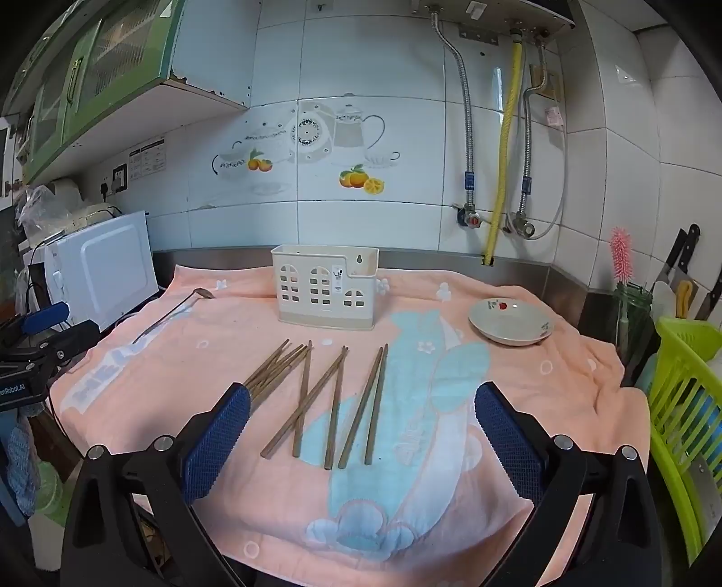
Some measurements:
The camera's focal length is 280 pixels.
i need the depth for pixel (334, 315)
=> 51 cm.
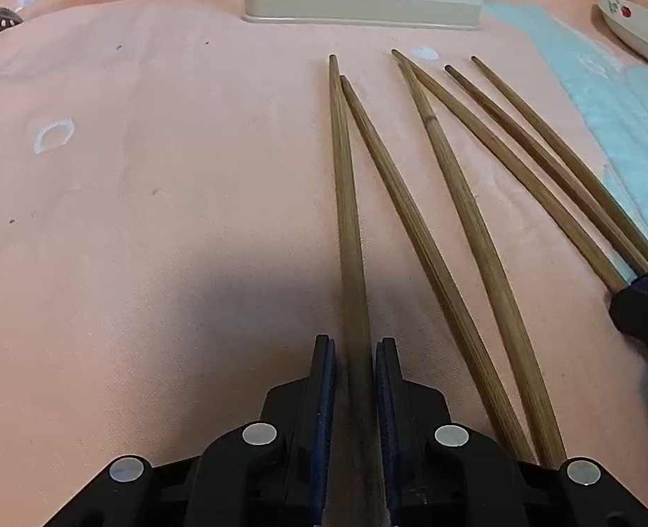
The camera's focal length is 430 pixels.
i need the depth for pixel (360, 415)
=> 12 cm.
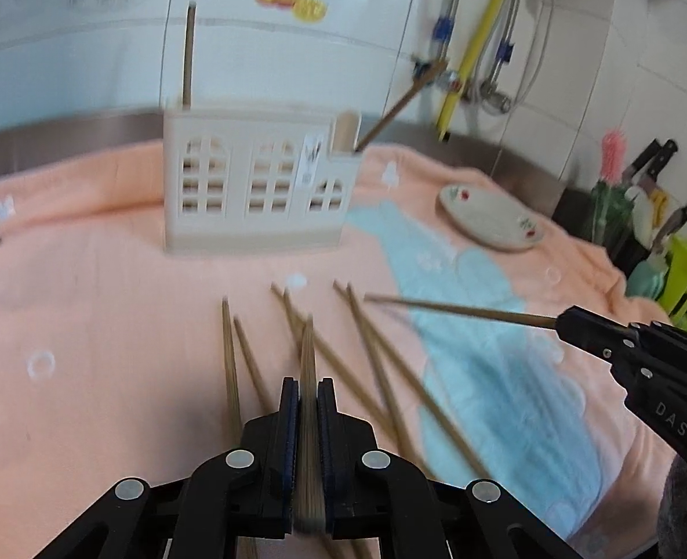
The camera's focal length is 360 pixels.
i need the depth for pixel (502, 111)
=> 52 cm.
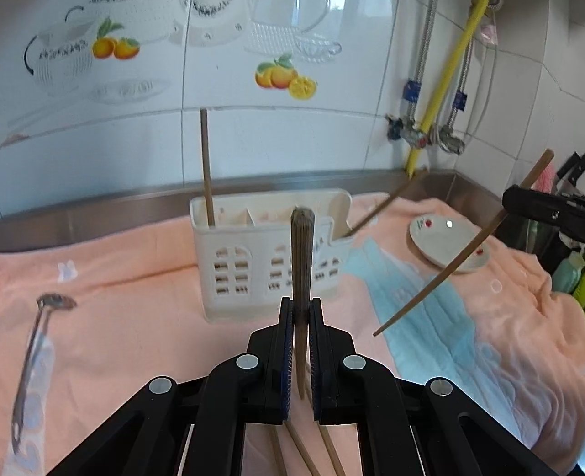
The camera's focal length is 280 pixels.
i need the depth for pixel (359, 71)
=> 39 cm.
